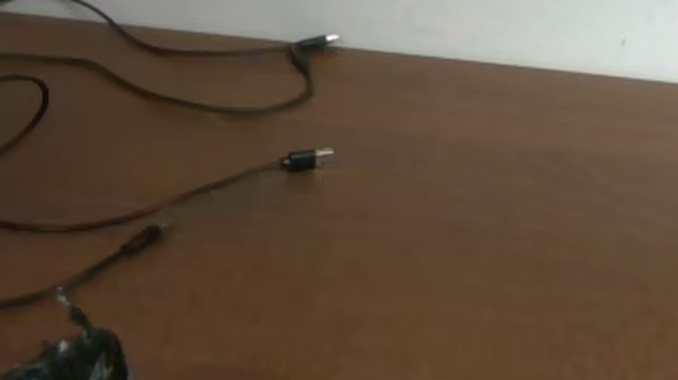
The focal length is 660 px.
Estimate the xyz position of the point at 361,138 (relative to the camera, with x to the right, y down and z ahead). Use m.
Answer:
(0.018, -0.038, 0.489)

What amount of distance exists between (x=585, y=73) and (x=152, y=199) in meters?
0.40

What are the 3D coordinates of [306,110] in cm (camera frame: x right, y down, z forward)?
(-2.3, -6.3, 52.4)

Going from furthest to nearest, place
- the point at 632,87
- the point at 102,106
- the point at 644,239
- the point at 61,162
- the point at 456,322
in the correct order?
the point at 632,87, the point at 102,106, the point at 61,162, the point at 644,239, the point at 456,322

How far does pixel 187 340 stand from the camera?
332 mm

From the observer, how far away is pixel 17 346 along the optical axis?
33.2cm

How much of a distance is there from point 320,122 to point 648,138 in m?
0.26

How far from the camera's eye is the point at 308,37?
0.64 meters

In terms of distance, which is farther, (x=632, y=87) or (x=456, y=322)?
(x=632, y=87)

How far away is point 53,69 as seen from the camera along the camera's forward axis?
577 millimetres

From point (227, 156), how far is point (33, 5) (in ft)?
1.13

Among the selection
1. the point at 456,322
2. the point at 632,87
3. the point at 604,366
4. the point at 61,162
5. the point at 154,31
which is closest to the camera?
the point at 604,366

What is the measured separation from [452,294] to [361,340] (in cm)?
5.7

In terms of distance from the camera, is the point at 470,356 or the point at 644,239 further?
the point at 644,239

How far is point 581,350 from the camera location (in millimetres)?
317

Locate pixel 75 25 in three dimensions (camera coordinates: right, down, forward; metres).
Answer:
(-0.244, -0.157, 0.659)

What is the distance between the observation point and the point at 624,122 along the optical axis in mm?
512

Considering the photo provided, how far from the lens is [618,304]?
342 millimetres

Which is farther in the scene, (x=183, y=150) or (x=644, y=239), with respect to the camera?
(x=183, y=150)

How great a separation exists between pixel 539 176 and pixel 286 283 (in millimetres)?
193

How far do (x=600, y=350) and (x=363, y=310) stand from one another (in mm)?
121

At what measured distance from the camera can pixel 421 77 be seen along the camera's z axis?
0.58 meters

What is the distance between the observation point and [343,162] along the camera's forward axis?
18.08 inches
